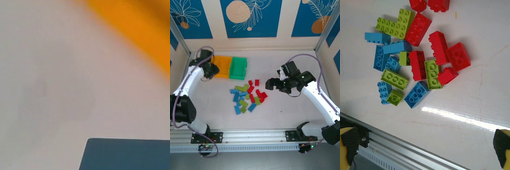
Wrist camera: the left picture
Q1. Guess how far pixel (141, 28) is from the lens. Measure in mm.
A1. 208 mm

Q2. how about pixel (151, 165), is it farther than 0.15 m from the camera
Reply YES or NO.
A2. NO

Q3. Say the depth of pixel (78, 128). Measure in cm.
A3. 25.2 cm

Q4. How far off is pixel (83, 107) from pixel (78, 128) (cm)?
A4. 1.7 cm

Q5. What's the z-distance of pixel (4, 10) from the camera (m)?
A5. 0.239 m

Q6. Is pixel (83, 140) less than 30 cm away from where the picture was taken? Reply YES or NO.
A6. YES

